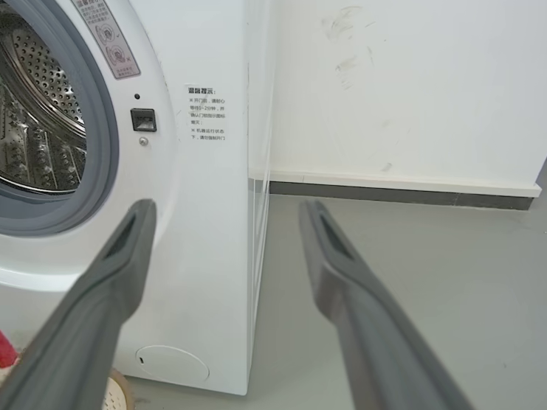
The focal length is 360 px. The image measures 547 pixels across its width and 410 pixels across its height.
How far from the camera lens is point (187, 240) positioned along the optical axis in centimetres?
37.9

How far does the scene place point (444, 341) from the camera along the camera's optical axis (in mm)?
702

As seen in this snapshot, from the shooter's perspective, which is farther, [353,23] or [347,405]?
[353,23]

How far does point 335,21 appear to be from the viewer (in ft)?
2.571

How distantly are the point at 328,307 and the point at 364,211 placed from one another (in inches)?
37.39

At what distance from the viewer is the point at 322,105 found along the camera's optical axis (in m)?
0.899

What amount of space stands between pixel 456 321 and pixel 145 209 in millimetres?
779

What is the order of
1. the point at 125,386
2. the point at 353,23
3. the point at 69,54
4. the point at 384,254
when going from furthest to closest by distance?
the point at 384,254 > the point at 353,23 > the point at 125,386 > the point at 69,54

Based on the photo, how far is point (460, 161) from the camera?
957mm

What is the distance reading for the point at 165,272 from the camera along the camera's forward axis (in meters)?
0.411

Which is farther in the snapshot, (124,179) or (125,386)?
(125,386)

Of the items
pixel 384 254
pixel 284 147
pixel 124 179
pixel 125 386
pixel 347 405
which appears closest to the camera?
pixel 124 179

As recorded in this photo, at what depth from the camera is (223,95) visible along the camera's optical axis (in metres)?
0.282

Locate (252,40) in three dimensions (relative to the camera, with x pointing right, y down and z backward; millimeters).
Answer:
(-17, -132, -284)

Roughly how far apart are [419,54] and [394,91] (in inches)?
3.51

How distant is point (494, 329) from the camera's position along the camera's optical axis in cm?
73.1

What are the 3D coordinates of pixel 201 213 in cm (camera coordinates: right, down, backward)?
(-7.3, 0.8, -35.6)

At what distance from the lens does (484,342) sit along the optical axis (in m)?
0.706

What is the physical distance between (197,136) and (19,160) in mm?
365

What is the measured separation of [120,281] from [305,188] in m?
0.977

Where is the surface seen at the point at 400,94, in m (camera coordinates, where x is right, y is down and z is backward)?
(0.289, -0.258, -0.867)

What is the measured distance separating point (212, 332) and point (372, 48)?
68.1cm

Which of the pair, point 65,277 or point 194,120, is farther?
point 65,277
